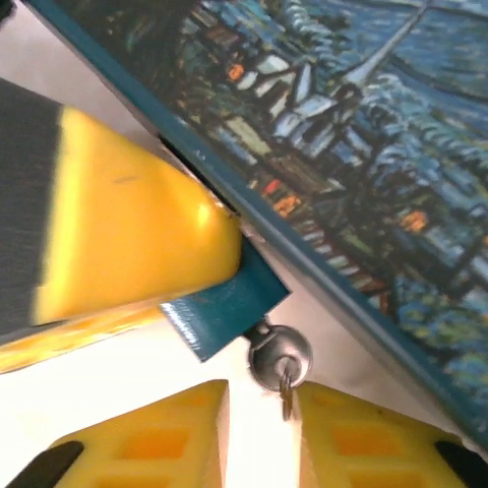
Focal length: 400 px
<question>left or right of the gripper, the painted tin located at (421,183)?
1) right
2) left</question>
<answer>1) right</answer>
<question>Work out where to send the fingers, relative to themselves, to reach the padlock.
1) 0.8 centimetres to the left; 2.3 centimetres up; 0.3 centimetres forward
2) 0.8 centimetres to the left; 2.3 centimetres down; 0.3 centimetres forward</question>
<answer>1) 0.8 centimetres to the left; 2.3 centimetres up; 0.3 centimetres forward</answer>
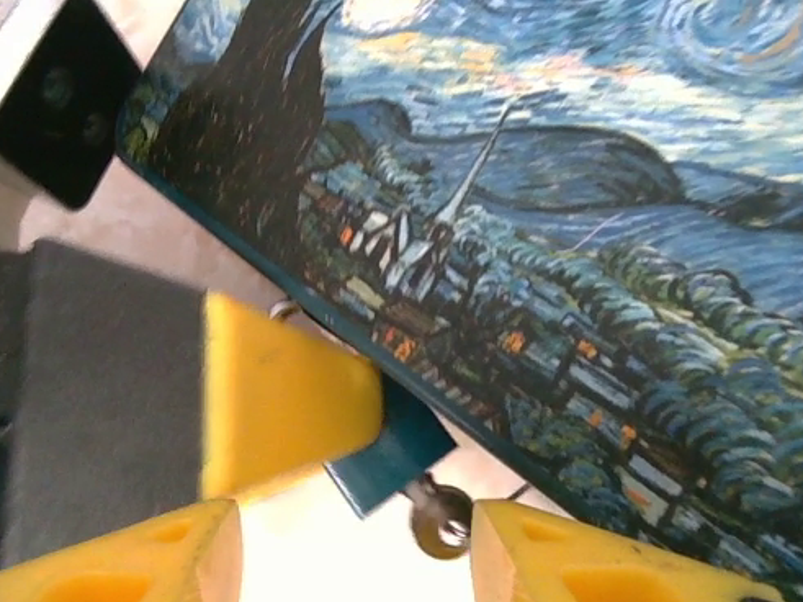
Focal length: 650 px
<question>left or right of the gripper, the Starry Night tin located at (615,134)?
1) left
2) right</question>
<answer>2) right</answer>
